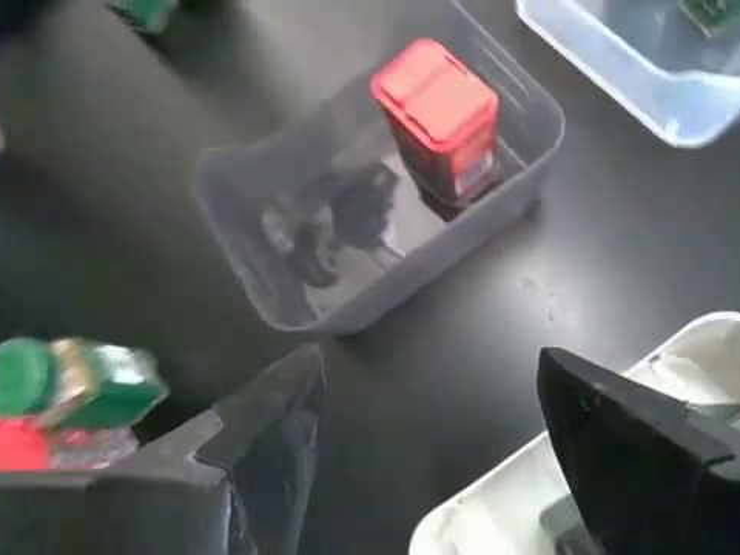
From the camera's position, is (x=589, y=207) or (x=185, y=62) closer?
(x=589, y=207)

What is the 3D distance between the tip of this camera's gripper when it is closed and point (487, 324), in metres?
0.242

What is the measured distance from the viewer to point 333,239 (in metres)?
0.387

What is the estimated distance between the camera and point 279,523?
7.7cm

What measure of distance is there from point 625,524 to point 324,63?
43.6cm

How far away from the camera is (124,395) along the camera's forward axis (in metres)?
0.333

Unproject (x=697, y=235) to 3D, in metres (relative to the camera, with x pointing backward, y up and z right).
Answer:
(-0.318, 0.028, 0.214)

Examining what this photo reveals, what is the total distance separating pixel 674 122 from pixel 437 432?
0.830 ft

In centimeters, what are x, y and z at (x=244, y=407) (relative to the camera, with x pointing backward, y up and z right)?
(-7.5, -1.9, -1.9)

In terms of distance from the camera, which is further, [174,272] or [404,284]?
[174,272]

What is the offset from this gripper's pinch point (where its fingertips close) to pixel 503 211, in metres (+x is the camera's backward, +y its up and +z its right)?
(-0.196, 0.059, 0.068)

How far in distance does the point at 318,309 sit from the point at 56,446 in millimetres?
186

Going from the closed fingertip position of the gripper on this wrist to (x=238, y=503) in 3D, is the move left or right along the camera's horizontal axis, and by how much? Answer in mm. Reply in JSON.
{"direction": "left", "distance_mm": 30}

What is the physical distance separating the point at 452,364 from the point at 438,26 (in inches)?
8.82

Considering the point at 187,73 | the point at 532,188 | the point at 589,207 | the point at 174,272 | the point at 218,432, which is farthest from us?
the point at 187,73

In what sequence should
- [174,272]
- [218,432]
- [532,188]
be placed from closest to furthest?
[218,432]
[532,188]
[174,272]

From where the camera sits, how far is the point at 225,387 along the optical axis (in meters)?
0.382

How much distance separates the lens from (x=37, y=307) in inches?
17.85

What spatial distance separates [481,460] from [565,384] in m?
0.250

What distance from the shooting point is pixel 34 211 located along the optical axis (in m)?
0.487

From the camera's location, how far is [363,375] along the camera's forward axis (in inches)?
13.97

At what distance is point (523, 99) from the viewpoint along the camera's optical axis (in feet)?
0.997

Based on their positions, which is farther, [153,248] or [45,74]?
[45,74]

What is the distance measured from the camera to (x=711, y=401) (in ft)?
0.939

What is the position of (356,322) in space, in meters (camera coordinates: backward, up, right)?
(-0.326, -0.030, -0.008)

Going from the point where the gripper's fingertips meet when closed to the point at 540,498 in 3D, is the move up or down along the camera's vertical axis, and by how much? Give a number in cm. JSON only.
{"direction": "down", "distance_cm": 11.5}

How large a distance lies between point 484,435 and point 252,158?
0.242 metres
